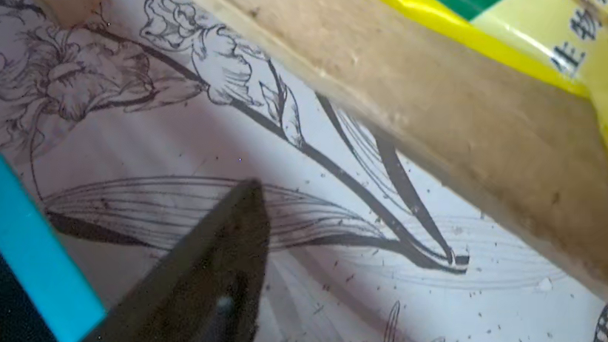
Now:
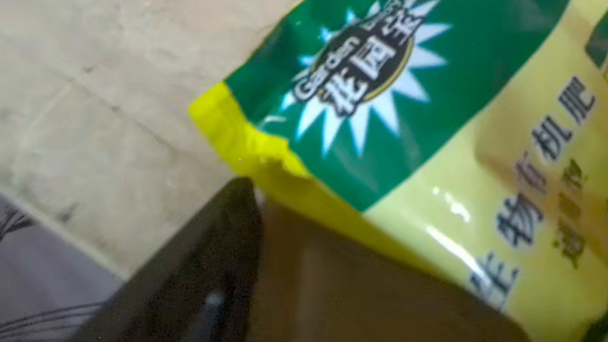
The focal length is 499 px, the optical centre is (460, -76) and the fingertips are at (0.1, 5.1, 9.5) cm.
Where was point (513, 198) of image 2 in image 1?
[582, 11]
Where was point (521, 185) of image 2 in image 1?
[586, 6]
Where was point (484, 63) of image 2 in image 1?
out of view
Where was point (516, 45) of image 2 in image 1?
out of view
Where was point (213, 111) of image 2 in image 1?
out of view
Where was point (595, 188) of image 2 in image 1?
out of view
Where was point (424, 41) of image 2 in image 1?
out of view
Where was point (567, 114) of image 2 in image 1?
out of view
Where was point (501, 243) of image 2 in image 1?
[573, 36]
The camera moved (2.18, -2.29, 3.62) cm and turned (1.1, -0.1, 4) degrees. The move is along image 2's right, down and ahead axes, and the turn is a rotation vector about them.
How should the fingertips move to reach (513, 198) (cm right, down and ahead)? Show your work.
Match in image 1: (582, 11)
Lens distortion: small
With the camera's turn undone = (582, 11) rotated by (-1.1, 0.1, -4) degrees = (589, 12)
Shift in y = 12 - 198 = -186 px
Pixels from centre = 12 - (-76) = 88 px
Depth = (focal length * move down - pixels from centre * move ahead) / shift = (499 * (-2.29) - 88 * 3.62) / (-186) = (-1142.71 - 318.56) / (-186) = -1461.27 / (-186) = 7.9 cm
Right of the camera: about 0.8 cm
Down from the camera: about 4.0 cm
Offset = (right, down, depth) - fingertips = (0.8, 4.0, 7.9) - (0.1, 5.1, 9.5) = (0.7, -1.1, -1.6) cm
Between the fingers? maybe
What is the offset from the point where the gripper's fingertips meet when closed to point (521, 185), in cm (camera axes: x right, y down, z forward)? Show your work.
Match in image 1: (586, 6)
Lens distortion: small
With the camera's turn undone = (586, 6) rotated by (-1.1, 0.1, -4) degrees = (593, 7)
Shift in y = 7 - 185 = -178 px
Pixels from centre = 7 - (-76) = 83 px
Depth = (focal length * move down - pixels from centre * move ahead) / shift = (499 * (-2.29) - 83 * 3.62) / (-178) = (-1142.71 - 300.46) / (-178) = -1443.17 / (-178) = 8.1 cm
Right of the camera: about 1.0 cm
Down from the camera: about 4.0 cm
Offset = (right, down, depth) - fingertips = (1.0, 4.0, 8.1) - (0.1, 5.1, 9.5) = (0.9, -1.1, -1.4) cm
Between the fingers? maybe
